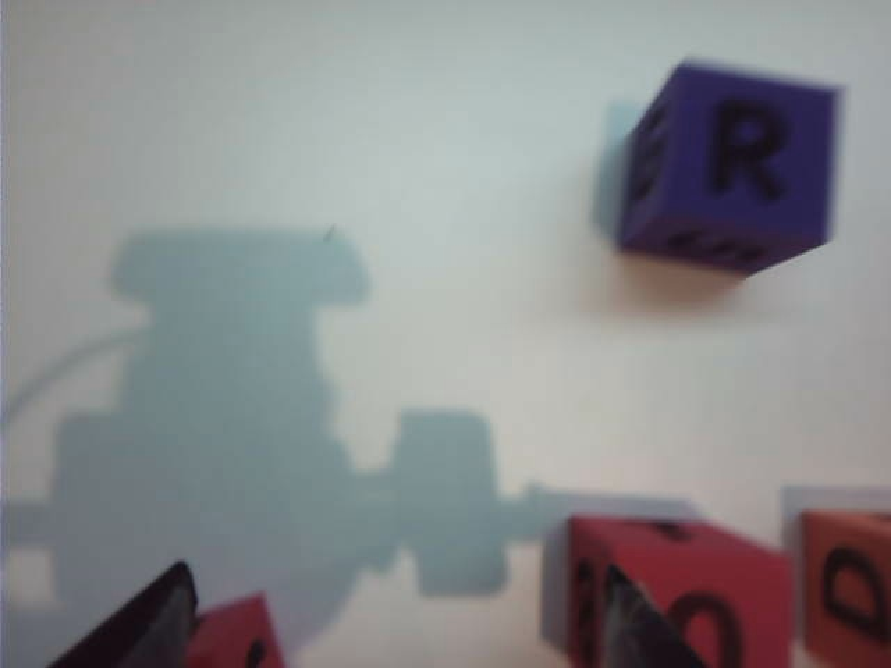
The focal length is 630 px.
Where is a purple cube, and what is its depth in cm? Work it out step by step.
Location: (731, 149)
Opposite edges: (716, 265), (750, 75)
Span in pixels = sqrt((750 - 716)**2 + (265 - 75)**2) = 193 px
True span ~ 6.2 cm
Distance from the camera = focal length * true span / span in pixels = 630 * 6.2 / 193 = 20.2 cm
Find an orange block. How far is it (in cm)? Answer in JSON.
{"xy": [845, 543], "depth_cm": 20.1}
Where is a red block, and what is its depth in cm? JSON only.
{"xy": [719, 585], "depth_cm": 17.2}
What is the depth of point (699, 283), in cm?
23.4
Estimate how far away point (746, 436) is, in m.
0.227
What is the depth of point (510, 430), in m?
0.224
